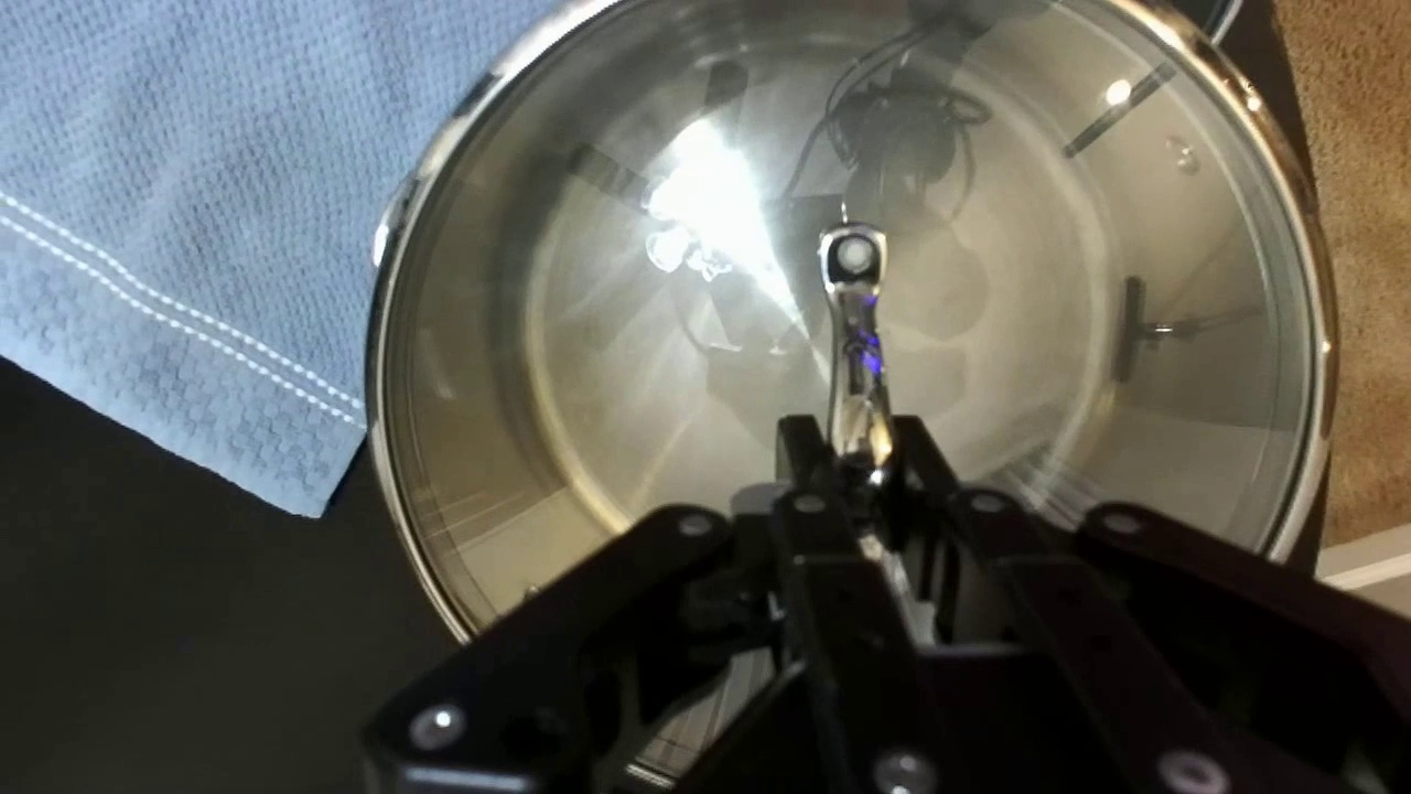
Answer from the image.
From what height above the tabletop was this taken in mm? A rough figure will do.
~314mm.

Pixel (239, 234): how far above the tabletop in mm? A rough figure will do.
~0mm.

